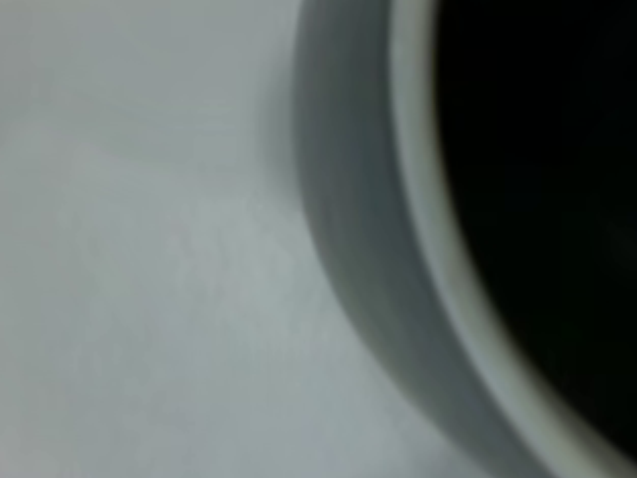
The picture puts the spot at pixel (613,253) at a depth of 186mm.
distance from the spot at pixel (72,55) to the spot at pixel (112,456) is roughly 60mm
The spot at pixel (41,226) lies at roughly 183mm from the camera.
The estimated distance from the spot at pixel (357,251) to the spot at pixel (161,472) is 45mm.
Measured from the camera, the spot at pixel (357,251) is 180mm away.
